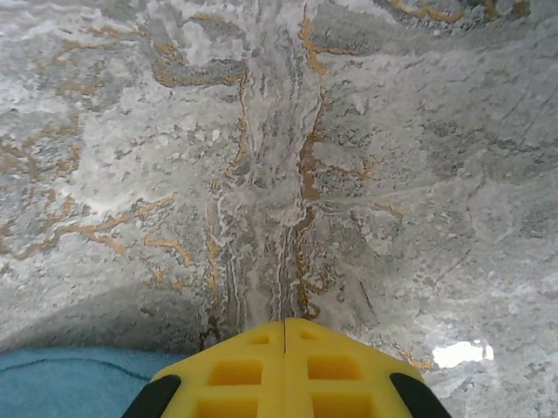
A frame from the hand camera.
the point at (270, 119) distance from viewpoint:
8.9cm.
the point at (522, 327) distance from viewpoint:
9.4cm.
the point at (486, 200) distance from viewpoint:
8.8cm.
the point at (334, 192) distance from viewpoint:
9.1cm.
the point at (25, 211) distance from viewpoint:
10.0cm.
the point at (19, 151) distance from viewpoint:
9.7cm.
